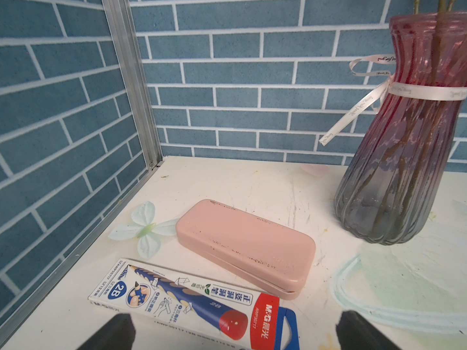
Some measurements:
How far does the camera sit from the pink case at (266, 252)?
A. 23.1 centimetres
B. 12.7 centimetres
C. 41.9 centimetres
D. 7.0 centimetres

A

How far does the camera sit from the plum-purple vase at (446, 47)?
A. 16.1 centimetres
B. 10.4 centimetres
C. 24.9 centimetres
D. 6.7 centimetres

A

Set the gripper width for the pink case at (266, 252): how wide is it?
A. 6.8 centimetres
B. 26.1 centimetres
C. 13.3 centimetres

A

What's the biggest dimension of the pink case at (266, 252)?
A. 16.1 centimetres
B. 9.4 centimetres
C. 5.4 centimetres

A

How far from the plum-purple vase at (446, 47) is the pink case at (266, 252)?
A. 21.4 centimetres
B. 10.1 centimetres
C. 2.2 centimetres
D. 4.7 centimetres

A

